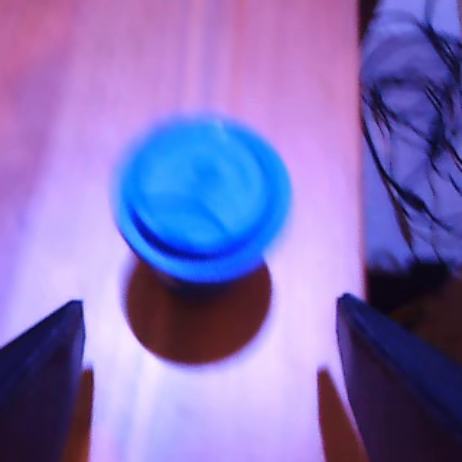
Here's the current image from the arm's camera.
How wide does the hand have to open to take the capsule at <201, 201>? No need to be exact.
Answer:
About 34 millimetres.
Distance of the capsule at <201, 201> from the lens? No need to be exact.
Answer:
About 127 millimetres.
